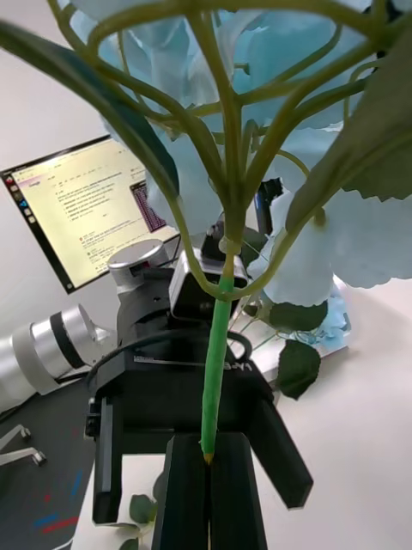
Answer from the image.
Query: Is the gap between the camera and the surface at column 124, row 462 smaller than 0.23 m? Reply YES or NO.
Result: NO
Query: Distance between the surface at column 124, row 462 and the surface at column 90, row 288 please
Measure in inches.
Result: roughly 72.7 in
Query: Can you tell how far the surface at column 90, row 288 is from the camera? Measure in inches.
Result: roughly 89.9 in
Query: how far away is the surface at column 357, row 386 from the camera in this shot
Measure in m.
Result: roughly 0.495 m
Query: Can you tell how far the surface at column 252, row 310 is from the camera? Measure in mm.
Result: roughly 736 mm
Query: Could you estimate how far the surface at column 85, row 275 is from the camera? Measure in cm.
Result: roughly 173.2 cm
